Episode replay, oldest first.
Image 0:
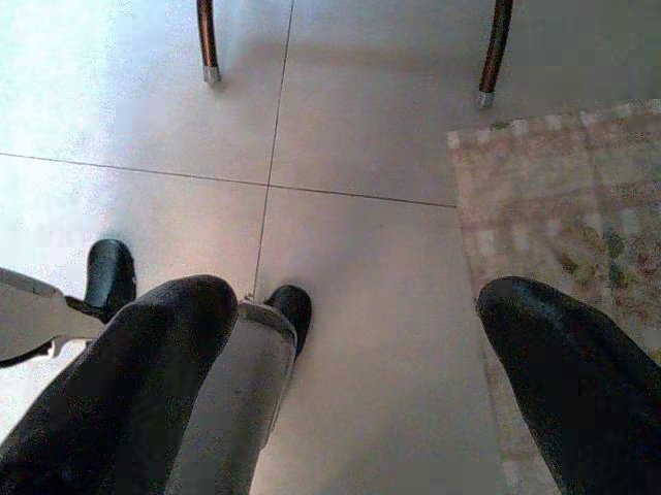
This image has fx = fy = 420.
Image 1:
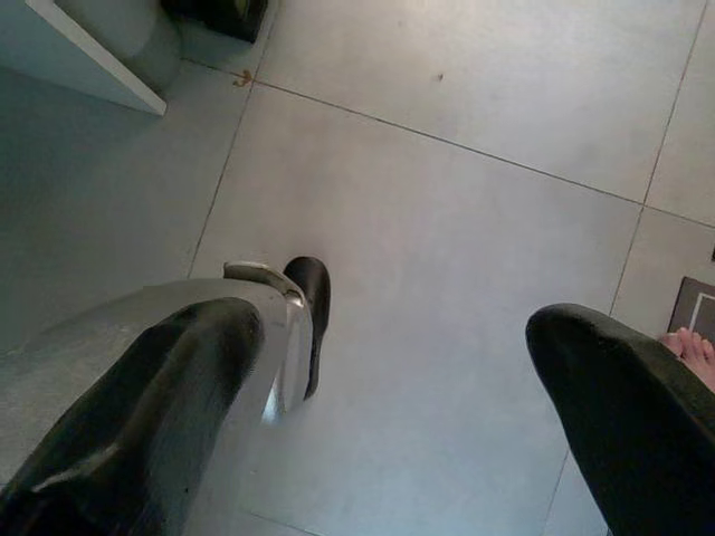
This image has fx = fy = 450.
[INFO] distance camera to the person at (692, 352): 62 cm
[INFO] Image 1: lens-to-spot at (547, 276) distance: 65 cm
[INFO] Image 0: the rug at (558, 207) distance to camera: 62 cm
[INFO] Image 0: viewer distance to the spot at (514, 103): 62 cm
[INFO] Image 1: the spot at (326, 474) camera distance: 66 cm
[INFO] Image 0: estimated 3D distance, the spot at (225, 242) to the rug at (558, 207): 50 cm
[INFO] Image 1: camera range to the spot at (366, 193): 64 cm
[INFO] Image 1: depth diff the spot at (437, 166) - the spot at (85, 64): 14 cm
